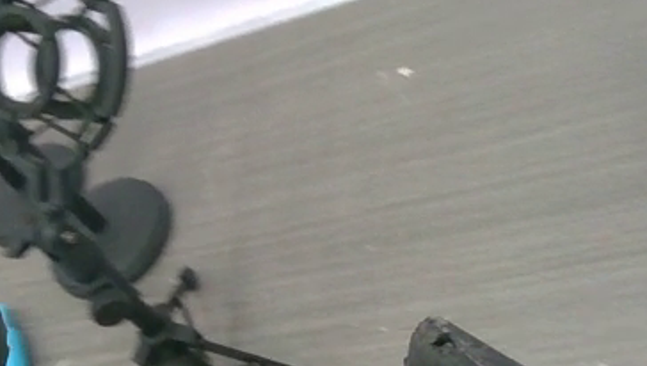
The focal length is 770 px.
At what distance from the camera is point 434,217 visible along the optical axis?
528 millimetres

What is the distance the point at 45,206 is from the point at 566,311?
0.296 meters

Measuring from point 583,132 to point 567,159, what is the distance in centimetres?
2.3

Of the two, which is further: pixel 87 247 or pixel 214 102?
pixel 214 102

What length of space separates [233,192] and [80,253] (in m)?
0.247

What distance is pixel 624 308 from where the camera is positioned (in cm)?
44.8

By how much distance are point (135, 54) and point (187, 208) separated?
23.0cm

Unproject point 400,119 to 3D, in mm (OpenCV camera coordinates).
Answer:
(55, -46, 590)

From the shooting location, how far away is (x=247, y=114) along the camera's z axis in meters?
0.654

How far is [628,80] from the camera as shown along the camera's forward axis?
1.777 ft

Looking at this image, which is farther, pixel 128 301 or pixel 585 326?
pixel 585 326

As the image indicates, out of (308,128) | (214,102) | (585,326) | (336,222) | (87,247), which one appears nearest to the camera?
(87,247)

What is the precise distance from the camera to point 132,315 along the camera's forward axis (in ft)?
1.306

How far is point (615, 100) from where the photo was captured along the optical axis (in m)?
0.536

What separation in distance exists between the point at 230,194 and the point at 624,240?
282 mm

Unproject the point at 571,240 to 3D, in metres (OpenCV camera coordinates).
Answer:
(0.147, 0.036, 0.484)

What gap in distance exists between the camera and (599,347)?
438mm

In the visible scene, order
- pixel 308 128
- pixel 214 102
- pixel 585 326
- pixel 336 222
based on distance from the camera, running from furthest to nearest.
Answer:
pixel 214 102 > pixel 308 128 > pixel 336 222 > pixel 585 326

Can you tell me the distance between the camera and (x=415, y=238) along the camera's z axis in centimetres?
52.2

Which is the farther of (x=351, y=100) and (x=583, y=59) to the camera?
(x=351, y=100)

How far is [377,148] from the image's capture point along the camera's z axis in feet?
1.909

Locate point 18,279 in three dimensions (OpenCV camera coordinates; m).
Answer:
(-0.263, 0.083, 0.630)

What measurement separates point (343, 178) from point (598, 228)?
17.7 cm
